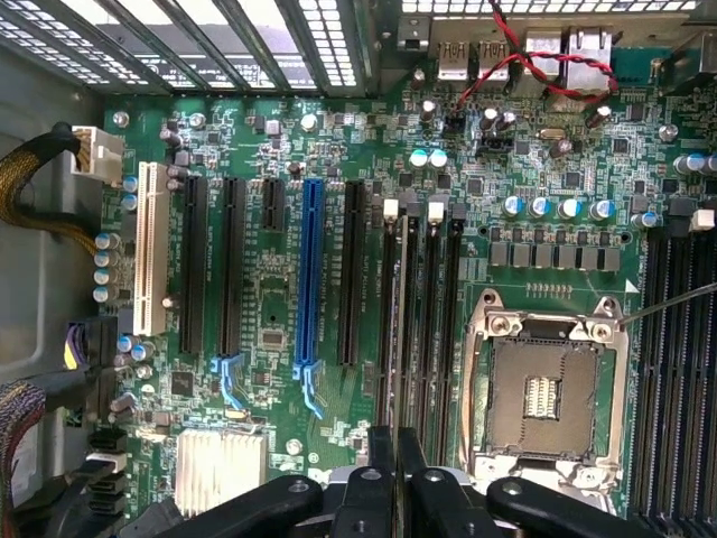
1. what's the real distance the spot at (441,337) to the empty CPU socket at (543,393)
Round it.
approximately 6 cm
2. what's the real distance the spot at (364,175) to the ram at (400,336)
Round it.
approximately 8 cm
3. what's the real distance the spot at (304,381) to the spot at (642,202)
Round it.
approximately 19 cm
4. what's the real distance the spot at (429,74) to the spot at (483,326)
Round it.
approximately 13 cm
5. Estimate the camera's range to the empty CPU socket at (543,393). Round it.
approximately 21 cm
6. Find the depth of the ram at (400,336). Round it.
approximately 22 cm
